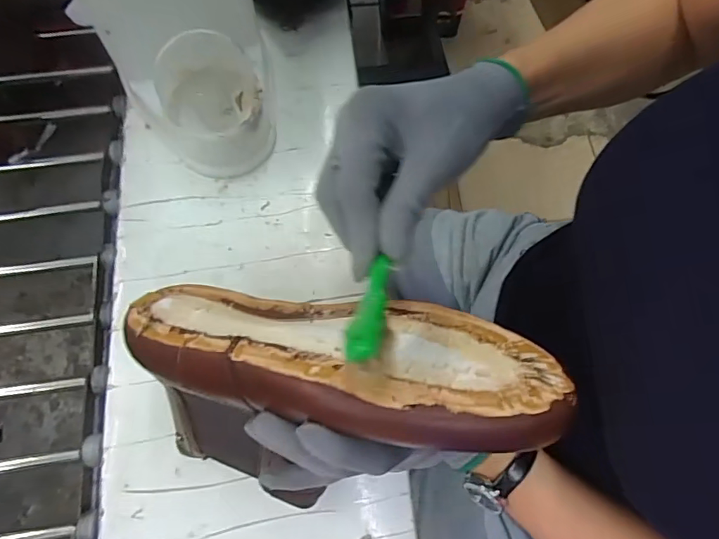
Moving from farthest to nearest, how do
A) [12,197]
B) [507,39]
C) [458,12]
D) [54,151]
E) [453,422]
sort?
[507,39] → [458,12] → [12,197] → [54,151] → [453,422]

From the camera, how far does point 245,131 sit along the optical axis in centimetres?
41.8

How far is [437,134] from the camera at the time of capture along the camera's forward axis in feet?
0.825

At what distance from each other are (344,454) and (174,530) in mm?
212

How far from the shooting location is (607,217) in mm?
281

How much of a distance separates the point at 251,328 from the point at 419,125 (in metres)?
0.141

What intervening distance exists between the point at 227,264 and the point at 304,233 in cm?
7.3

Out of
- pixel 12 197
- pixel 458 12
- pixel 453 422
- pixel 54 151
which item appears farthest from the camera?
pixel 458 12

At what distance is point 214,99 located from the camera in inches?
18.51

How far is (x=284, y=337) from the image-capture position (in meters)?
0.258

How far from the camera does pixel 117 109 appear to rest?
20.46 inches

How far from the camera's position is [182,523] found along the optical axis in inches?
14.26

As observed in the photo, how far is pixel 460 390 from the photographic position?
218 mm

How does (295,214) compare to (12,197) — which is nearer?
(295,214)

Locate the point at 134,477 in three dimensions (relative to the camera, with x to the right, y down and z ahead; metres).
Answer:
(-0.171, 0.158, 0.372)

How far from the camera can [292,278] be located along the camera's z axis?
42.9cm

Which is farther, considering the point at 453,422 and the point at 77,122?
the point at 77,122

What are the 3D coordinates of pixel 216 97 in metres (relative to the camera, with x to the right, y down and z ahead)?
(-0.137, -0.165, 0.470)

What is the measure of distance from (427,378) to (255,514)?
0.223m

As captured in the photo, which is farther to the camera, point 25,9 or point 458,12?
point 458,12

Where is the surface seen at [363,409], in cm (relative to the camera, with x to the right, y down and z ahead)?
(0.2, 6.1, 21.4)

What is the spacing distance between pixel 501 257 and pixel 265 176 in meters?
0.253

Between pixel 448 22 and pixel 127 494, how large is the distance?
4.812 ft
